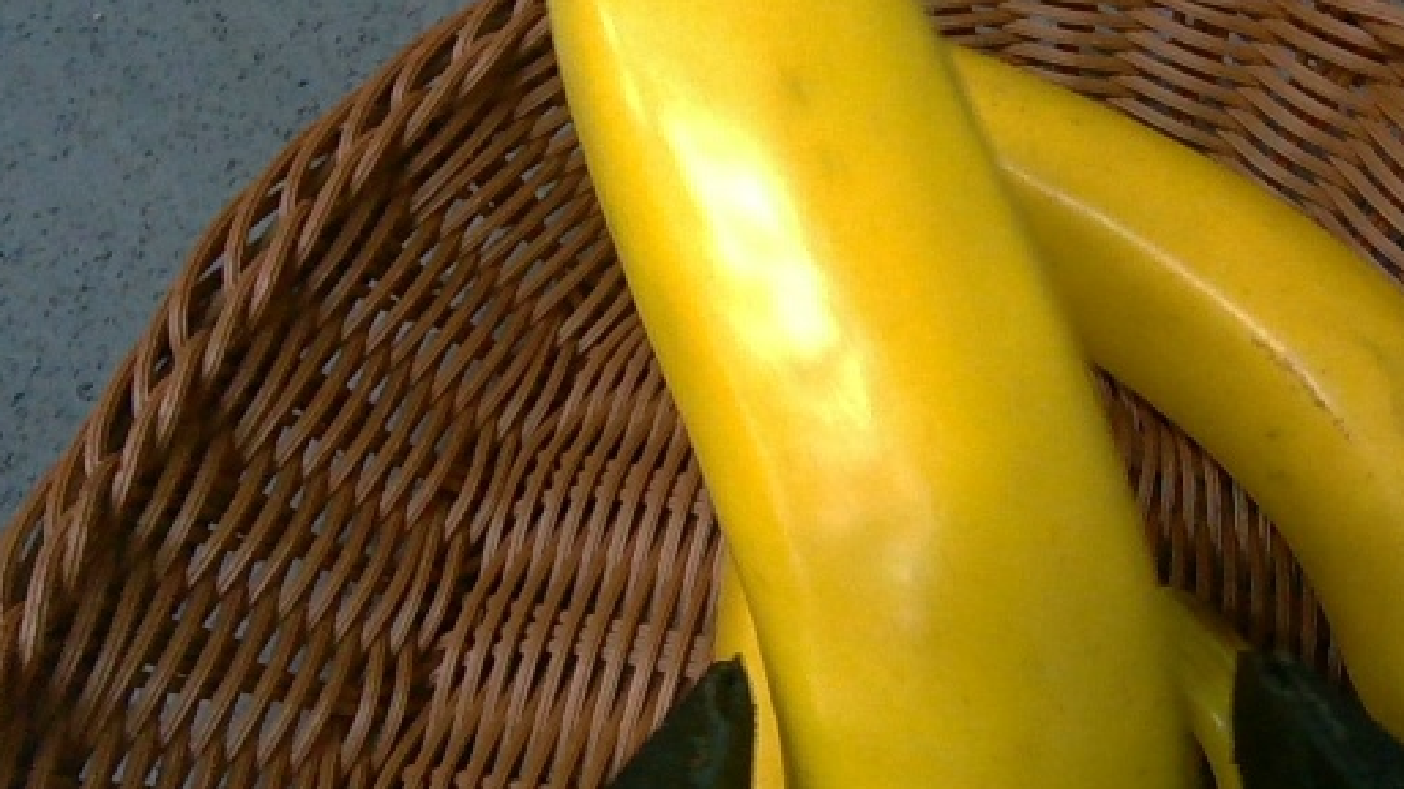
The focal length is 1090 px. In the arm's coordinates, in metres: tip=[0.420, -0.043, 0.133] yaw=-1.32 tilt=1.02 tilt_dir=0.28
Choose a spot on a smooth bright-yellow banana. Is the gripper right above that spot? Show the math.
Smooth bright-yellow banana: pixel (867, 539)
Going straight down, the gripper lands at: (952, 682)
Gap right in the image ≈ -0.007 m
Gap up in the image ≈ 0.007 m
Image right, in the arm's axes = (cos(yaw), sin(yaw)) = (cos(-1.32), sin(-1.32)) = (0.248, -0.969)
Image up, in the arm's axes = (-sin(yaw), cos(yaw)) = (0.969, 0.248)
Move = gap right × image right + gap up × image up = -0.007 × (0.248, -0.969) + 0.007 × (0.969, 0.248) = (0.005, 0.009) m
Goal = tip + move = (0.420, -0.043) + (0.005, 0.009) = (0.425, -0.034) m
Length of the move = √(0.005² + 0.009²) = 0.010 m
Lined up (within 0.02 m)? 0.010 < 0.02, so yes
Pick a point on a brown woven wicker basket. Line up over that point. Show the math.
Brown woven wicker basket: pixel (320, 481)
Going straight down, the gripper lands at: (952, 682)
Gap right in the image ≈ -0.108 m
Gap up in the image ≈ 0.055 m
Image right, in the arm's axes = (cos(yaw), sin(yaw)) = (cos(-1.32), sin(-1.32)) = (0.248, -0.969)
Image up, in the arm's axes = (-sin(yaw), cos(yaw)) = (0.969, 0.248)
Move = gap right × image right + gap up × image up = -0.108 × (0.248, -0.969) + 0.055 × (0.969, 0.248) = (0.027, 0.118) m
Goal = tip + move = (0.420, -0.043) + (0.027, 0.118) = (0.447, 0.075) m
Length of the move = √(0.027² + 0.118²) = 0.121 m
Lined up before the move (within 0.02 m)? 0.121 ≥ 0.02, so no
